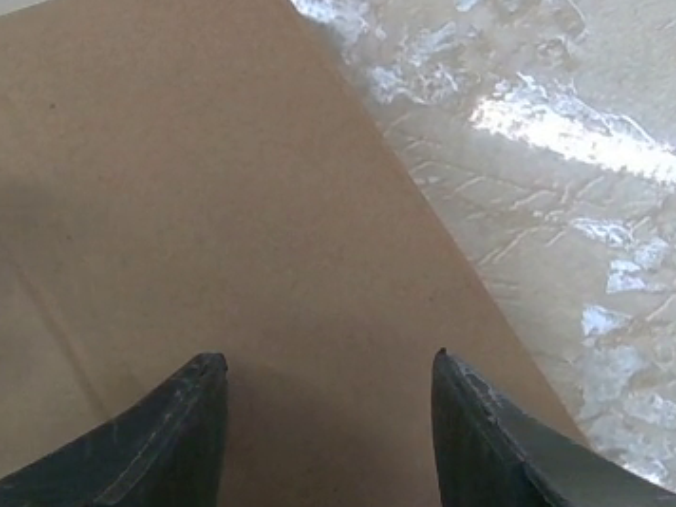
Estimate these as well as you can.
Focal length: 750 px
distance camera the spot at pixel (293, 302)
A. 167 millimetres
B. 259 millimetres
A.
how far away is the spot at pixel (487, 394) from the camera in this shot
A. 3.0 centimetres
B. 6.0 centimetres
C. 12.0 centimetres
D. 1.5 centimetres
C.
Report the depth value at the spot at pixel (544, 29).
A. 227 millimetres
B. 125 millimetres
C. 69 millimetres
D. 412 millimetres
A.
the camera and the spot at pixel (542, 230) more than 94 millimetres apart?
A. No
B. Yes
B.
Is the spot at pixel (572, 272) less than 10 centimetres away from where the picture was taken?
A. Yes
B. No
B.
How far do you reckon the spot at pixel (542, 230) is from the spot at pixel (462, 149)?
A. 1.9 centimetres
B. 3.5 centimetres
B.
